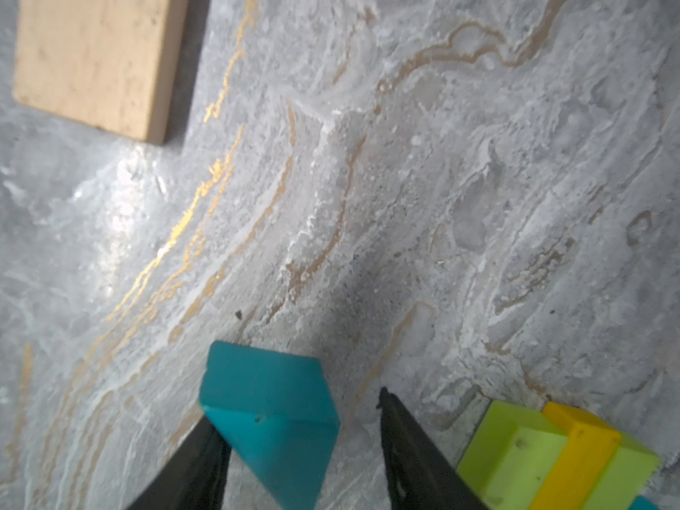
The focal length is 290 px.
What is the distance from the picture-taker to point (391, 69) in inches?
3.54

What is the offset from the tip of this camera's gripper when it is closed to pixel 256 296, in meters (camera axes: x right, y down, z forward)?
(-0.019, -0.035, 0.001)

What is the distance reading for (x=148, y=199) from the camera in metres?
0.079

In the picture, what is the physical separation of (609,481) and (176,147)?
0.228m

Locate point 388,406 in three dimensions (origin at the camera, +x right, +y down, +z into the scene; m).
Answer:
(0.014, 0.043, 0.090)

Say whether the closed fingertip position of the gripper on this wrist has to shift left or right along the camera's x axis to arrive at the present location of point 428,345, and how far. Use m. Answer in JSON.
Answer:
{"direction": "right", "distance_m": 0.046}

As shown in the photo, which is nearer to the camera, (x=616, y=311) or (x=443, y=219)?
(x=443, y=219)

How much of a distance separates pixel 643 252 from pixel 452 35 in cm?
12.7

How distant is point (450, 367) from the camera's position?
12.9 cm

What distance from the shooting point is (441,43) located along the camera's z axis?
0.303 feet

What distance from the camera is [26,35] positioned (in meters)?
0.056

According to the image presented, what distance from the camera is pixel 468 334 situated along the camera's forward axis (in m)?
0.127

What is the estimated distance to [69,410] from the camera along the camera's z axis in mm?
88

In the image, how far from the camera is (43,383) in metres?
0.083

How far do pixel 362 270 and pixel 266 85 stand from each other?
0.064 metres

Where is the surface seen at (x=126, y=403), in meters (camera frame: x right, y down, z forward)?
(-0.075, 0.049, 0.093)

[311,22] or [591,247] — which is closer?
[311,22]

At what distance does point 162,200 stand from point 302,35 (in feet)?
0.200

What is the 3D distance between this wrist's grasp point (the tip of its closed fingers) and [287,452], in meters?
0.019

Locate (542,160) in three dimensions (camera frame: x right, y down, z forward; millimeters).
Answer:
(74, -33, 115)

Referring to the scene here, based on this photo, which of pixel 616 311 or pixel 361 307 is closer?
pixel 361 307

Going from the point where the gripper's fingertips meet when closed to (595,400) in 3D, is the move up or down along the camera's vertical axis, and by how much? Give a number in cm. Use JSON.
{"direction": "down", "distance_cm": 1.9}

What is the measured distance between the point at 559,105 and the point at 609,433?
137mm

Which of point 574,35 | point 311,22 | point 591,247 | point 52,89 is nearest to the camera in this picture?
point 52,89

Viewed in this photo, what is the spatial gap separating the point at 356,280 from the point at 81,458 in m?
0.115

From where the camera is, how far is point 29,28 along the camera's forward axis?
0.056 m

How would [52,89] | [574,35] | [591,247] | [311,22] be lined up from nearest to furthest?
[52,89]
[311,22]
[574,35]
[591,247]
